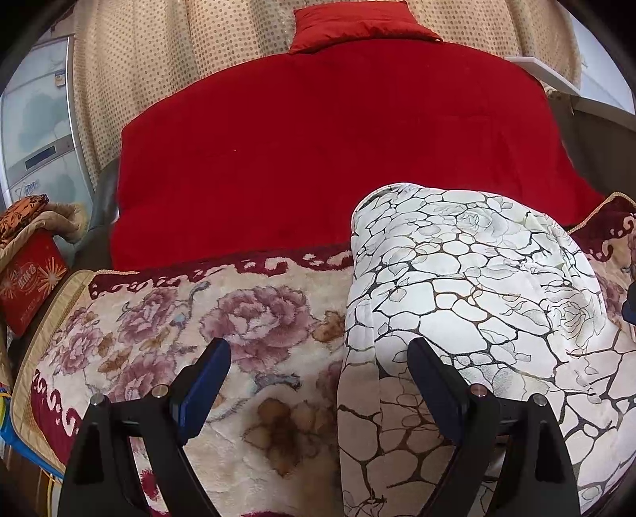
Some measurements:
I'd like to know the distance between the floral plush blanket located at (167,330) and pixel (333,183). Answer: 14.7 inches
Would you say the red quilt located at (326,151) sits under 10 inches away from the camera? Answer: no
Report the depth value at the floral plush blanket located at (167,330). Answer: 11.0 inches
Is pixel (265,195) located more distant from the camera compared to pixel (315,321)? Answer: yes
is pixel (170,328) nearer to camera compared to pixel (333,183) Answer: yes
Which is nearer to the camera, would you say: pixel (278,457) or pixel (484,174)? Answer: pixel (278,457)
So how far away from us is pixel (218,121) in this picture? Answer: 18.6 inches
